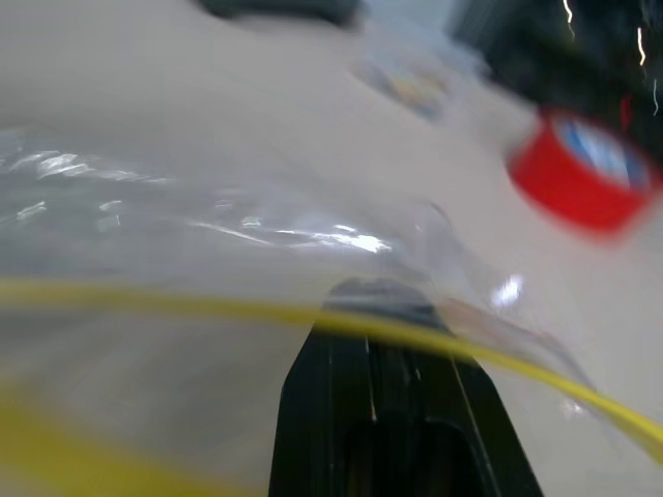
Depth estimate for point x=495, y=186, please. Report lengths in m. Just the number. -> 0.328
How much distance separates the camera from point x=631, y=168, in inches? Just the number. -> 13.4
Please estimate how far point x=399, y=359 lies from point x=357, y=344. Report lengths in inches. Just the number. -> 0.3
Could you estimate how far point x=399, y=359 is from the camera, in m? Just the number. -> 0.066
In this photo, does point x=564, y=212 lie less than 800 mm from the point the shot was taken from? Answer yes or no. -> yes
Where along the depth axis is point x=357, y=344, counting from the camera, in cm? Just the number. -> 6.9
